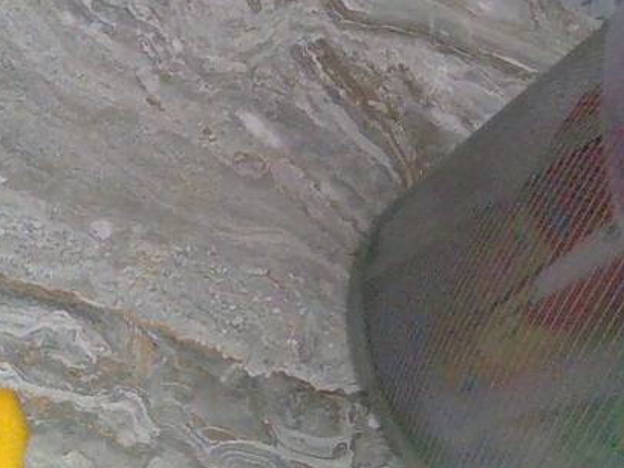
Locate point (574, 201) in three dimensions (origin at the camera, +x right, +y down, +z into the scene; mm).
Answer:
(99, -13, 226)

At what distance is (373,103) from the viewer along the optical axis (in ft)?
1.36

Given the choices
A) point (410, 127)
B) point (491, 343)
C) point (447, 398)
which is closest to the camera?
point (491, 343)

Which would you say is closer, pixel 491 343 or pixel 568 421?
pixel 568 421

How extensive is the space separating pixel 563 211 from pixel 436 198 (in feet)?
0.30

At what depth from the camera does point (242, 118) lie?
35.9cm

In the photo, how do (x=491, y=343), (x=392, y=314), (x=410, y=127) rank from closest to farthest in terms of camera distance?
1. (x=491, y=343)
2. (x=392, y=314)
3. (x=410, y=127)

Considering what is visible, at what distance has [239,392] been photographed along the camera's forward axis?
0.30m

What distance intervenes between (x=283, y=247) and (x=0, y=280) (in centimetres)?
14.3

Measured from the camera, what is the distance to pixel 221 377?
0.30 m

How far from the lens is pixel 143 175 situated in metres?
0.32

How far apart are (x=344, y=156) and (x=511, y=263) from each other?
0.16 metres

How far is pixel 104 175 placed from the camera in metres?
0.31

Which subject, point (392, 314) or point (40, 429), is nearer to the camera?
point (40, 429)

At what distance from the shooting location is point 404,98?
428 millimetres

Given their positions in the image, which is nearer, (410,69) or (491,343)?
(491,343)

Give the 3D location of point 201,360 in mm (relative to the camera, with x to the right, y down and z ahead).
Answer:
(-54, 61, 299)

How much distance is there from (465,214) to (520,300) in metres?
0.05

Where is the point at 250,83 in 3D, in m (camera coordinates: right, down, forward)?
(-0.039, -0.094, 0.371)

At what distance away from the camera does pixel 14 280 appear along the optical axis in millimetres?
273

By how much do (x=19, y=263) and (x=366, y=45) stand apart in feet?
0.91

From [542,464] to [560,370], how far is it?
0.05 meters

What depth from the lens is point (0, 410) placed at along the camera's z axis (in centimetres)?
9.0
